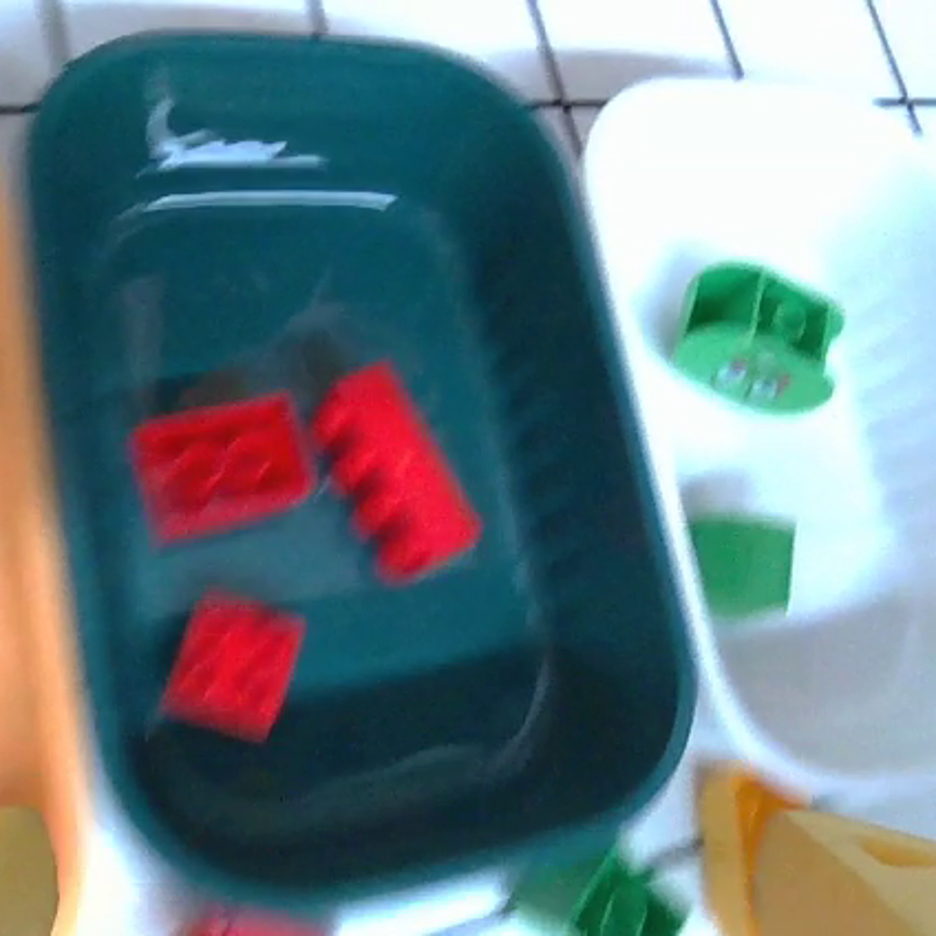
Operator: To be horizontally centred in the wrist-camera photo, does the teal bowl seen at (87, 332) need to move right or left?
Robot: right
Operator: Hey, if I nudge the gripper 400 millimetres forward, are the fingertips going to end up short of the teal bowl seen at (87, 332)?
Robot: No
